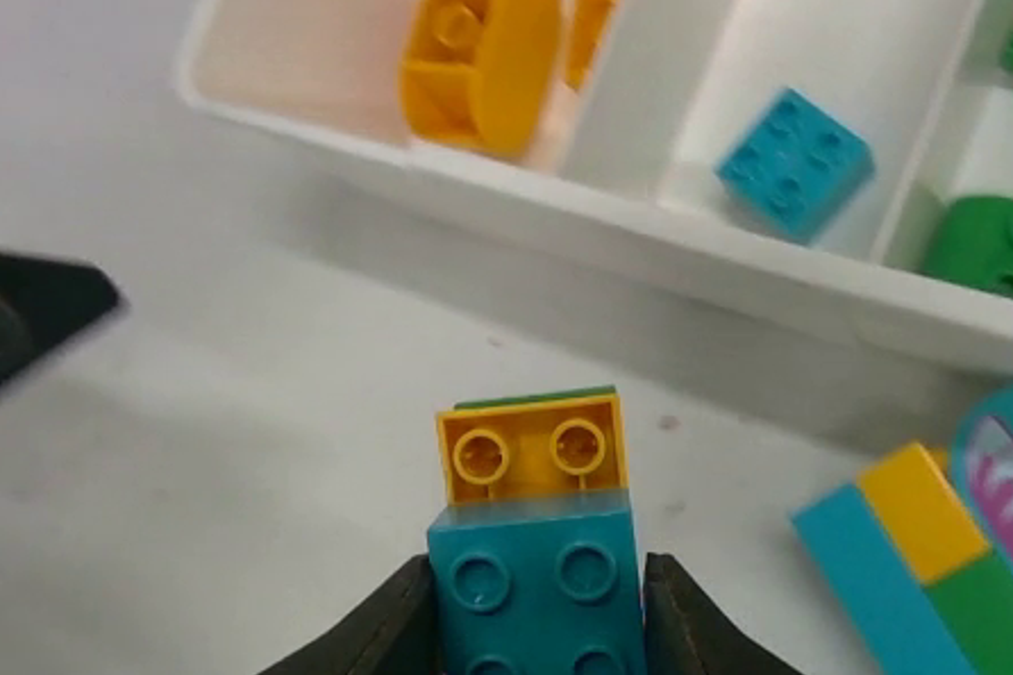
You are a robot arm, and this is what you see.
Question: need width of the yellow lego at <909, 496>
Answer: around 0.7 inches

Question: Can you estimate how long the yellow lego at <909, 496> is?
Answer: around 1.2 inches

